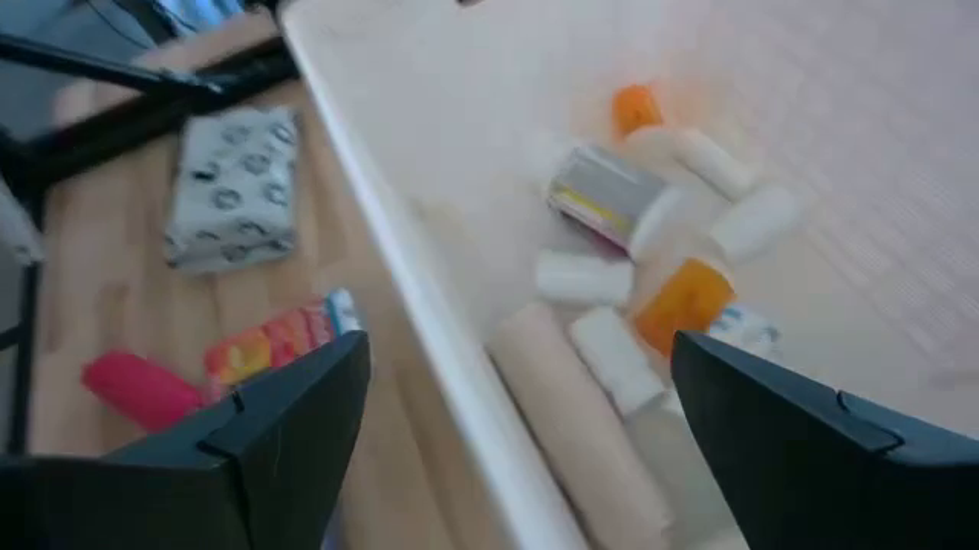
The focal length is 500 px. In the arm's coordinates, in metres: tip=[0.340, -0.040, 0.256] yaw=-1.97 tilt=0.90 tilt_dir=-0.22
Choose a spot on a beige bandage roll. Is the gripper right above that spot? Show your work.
Beige bandage roll: at (606, 482)
Spot straight below the gripper: (588, 486)
Error right in the image ≈ 0.011 m
Error up in the image ≈ 0.002 m
Image right, in the arm's axes = (cos(yaw), sin(yaw)) = (cos(-1.97), sin(-1.97)) = (-0.389, -0.921)
Image up, in the arm's axes = (-sin(yaw), cos(yaw)) = (0.921, -0.389)
Move = error right × image right + error up × image up = 0.011 × (-0.389, -0.921) + 0.002 × (0.921, -0.389) = (-0.002, -0.011) m
Goal = tip + move = (0.340, -0.040) + (-0.002, -0.011) = (0.338, -0.051) m
Length of the move = √((-0.002)² + (-0.011)²) = 0.011 m
Lined up (within 0.02 m)? 0.011 < 0.02, so yes
